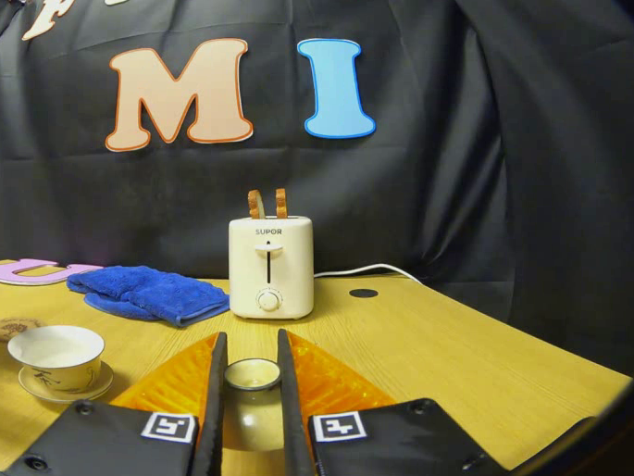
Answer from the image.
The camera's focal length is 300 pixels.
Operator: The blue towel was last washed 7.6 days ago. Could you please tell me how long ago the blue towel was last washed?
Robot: 7.6 days ago
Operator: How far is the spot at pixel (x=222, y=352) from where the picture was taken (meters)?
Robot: Roughly 0.128m
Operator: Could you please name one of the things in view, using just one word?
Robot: Toaster
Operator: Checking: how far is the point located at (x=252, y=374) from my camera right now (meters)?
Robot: Roughly 0.121m
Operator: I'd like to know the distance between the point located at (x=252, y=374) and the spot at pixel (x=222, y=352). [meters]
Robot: Roughly 0.019m
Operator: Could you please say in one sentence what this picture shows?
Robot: A gripper holds a small cup above a wooden table, with a white toaster, a blue towel and a teacup on a saucer nearby.
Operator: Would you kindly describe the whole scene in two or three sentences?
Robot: A light wooden table stands in front of a black cloth backdrop decorated with large colourful letters, including an M and an I. On the table are a white toaster with two slices of bread sticking out, a crumpled blue towel, and a white cup on a saucer. In the foreground, a gripper with orange and black fingers is positioned around a small cup.
